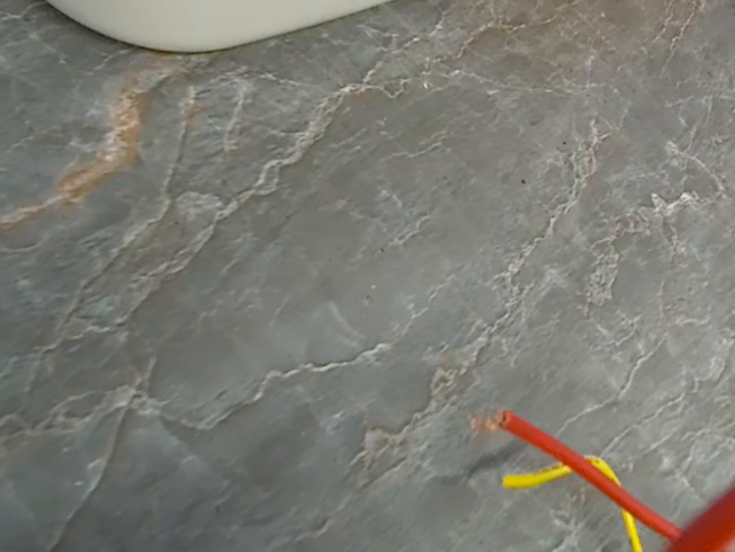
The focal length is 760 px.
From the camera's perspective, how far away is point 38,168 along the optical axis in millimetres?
198

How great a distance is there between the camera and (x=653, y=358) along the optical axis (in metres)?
0.219

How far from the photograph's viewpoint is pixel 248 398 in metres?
0.187

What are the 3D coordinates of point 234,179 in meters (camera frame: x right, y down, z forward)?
(-0.032, -0.024, 0.209)

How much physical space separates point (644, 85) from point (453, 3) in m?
0.076

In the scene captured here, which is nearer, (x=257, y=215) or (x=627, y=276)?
(x=257, y=215)

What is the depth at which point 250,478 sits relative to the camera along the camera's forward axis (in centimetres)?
18.0

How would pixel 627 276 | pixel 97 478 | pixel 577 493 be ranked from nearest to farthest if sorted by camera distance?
pixel 97 478
pixel 577 493
pixel 627 276

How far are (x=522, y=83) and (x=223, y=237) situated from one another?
11.1 centimetres

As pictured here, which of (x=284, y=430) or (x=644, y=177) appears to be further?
(x=644, y=177)

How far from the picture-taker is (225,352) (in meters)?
0.190

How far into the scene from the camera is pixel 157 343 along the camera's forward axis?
188mm

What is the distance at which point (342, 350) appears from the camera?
19.7 cm

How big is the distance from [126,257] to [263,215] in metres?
0.033

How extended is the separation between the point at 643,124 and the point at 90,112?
0.173m

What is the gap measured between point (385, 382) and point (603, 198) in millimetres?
96

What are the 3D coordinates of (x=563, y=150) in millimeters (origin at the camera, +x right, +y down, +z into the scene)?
(66, -39, 243)

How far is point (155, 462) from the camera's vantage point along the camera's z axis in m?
0.178

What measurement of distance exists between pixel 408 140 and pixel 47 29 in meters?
0.094

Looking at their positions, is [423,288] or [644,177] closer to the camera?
[423,288]

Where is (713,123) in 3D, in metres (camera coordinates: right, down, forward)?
(0.132, -0.055, 0.268)

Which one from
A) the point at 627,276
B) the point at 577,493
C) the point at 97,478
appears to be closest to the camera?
the point at 97,478

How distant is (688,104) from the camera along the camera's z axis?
26.8 cm
